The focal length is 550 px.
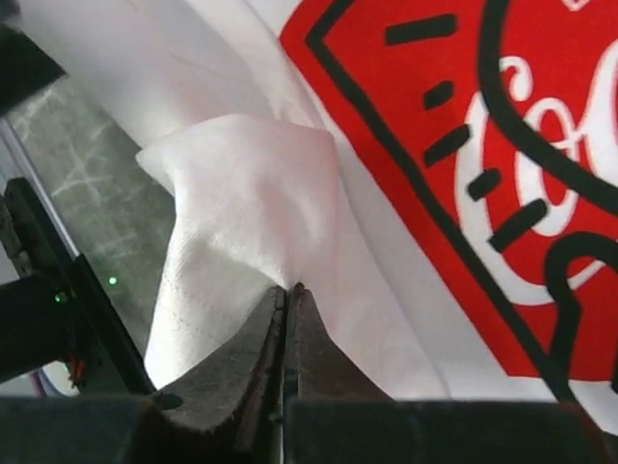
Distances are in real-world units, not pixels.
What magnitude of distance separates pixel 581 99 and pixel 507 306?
69 mm

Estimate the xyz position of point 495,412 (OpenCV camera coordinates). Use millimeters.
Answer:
(11, 11, 33)

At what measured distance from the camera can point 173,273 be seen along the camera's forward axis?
0.15 meters

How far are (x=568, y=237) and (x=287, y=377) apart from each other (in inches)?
4.42

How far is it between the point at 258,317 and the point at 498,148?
98mm

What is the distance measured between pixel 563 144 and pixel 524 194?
0.74 inches

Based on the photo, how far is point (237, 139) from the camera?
0.16 metres

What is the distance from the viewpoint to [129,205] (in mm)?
317

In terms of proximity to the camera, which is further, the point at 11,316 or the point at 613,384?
the point at 11,316

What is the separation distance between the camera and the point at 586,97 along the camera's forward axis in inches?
5.89

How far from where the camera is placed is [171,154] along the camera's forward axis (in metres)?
0.16

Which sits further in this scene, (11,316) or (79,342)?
(79,342)

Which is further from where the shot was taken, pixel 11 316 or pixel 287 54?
pixel 11 316

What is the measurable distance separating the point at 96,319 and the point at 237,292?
9.86 inches

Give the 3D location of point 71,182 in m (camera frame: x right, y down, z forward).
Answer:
(-0.156, -0.033, 0.356)

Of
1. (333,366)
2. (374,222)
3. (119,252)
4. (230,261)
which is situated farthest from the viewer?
(119,252)

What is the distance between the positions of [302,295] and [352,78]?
0.321 ft

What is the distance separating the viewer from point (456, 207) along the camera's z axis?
18.2 centimetres

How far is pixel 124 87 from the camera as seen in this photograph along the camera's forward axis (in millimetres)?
221

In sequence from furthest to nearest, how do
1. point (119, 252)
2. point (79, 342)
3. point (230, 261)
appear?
point (79, 342), point (119, 252), point (230, 261)

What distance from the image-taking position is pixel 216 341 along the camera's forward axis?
0.15 meters

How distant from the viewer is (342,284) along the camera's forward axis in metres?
0.21

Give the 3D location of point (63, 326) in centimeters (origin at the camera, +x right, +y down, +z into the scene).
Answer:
(-16.4, 6.3, 36.1)
